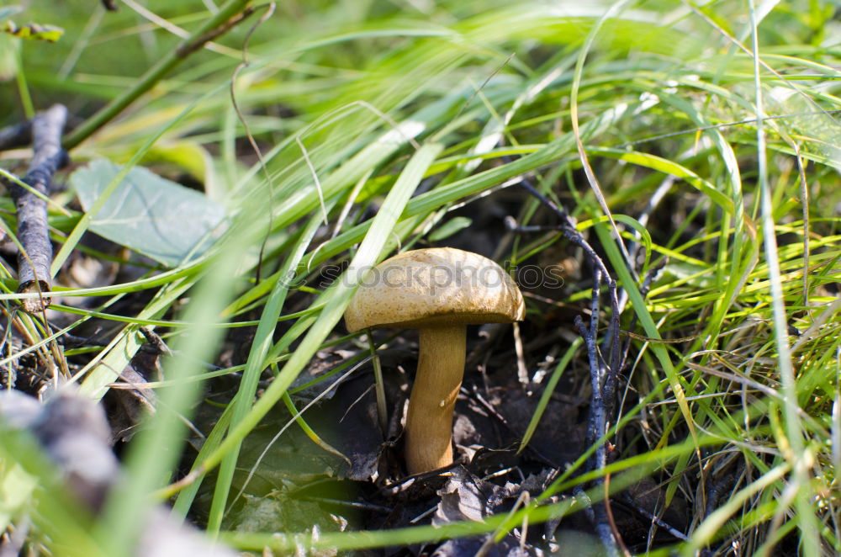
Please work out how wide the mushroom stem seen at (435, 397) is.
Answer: 1.5 centimetres
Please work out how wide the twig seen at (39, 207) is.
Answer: 1.1 centimetres
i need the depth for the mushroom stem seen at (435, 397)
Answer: 21.2 centimetres
